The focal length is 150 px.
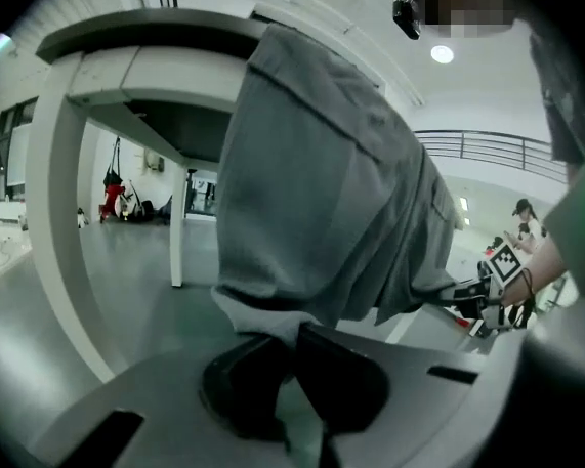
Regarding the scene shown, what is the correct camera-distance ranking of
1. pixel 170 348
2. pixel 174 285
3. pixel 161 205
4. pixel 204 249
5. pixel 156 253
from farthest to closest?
pixel 161 205 > pixel 204 249 > pixel 156 253 > pixel 174 285 > pixel 170 348

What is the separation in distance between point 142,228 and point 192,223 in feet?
2.434

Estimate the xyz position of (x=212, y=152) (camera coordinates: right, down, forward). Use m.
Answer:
(-0.322, -0.342, 0.559)

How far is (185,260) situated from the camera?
110.3cm

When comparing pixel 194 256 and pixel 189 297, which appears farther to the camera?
pixel 194 256

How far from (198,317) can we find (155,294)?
0.317m

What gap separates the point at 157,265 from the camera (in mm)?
902

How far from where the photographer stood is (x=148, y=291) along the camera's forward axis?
2.147 ft

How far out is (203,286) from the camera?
888 mm

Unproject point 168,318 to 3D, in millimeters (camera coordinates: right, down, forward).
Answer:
(-597, 401, 555)

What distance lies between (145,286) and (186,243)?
31.48 inches

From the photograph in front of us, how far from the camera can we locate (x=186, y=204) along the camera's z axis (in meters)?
2.242

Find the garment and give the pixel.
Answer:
[334, 187]

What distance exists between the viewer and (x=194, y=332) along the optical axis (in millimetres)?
549

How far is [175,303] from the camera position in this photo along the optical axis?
662 millimetres

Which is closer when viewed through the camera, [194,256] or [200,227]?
[194,256]

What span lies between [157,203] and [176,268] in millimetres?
1776

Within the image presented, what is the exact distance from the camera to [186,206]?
2.250m
